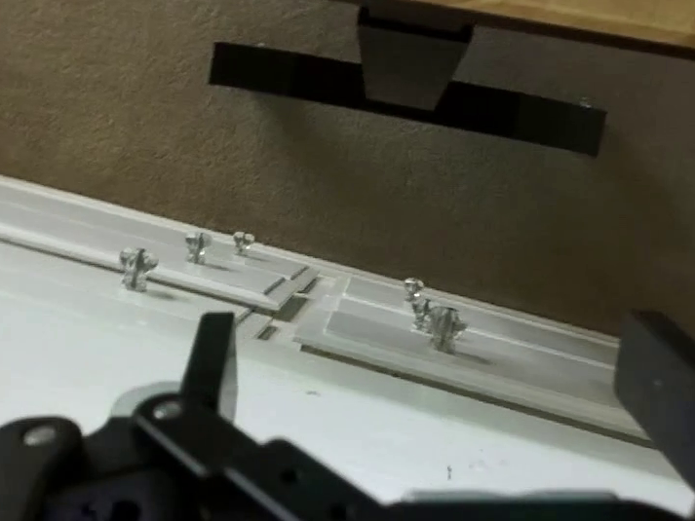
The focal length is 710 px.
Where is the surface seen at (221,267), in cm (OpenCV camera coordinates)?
(-13.6, 0.7, 76.1)

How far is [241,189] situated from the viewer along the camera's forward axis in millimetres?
1215

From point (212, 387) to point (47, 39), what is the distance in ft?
4.19

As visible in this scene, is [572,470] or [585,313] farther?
[585,313]

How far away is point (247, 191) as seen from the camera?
1.21m

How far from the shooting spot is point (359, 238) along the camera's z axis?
1207 millimetres

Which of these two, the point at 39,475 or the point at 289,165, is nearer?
the point at 39,475

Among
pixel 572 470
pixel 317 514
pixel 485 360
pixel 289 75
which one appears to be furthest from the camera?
pixel 289 75

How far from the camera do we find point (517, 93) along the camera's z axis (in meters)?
1.15

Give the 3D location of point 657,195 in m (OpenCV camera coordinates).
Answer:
(0.484, -0.103, 1.159)

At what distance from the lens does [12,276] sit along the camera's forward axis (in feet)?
1.43

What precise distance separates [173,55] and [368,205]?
0.42m

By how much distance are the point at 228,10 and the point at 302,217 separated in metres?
0.37

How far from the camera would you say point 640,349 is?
0.512ft

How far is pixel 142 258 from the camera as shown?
0.55 metres

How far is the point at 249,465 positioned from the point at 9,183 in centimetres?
117.6

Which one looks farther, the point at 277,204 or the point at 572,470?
the point at 277,204

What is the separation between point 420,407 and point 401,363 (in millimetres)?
78

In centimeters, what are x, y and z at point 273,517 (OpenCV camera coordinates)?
(-0.9, 3.0, 8.5)

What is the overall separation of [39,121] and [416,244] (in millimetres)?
704

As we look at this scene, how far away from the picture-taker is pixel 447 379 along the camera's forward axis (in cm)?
47.5

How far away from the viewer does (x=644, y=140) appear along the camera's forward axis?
3.773 feet

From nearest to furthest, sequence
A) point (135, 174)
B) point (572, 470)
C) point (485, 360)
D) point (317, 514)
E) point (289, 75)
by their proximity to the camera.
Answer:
point (317, 514), point (572, 470), point (485, 360), point (289, 75), point (135, 174)
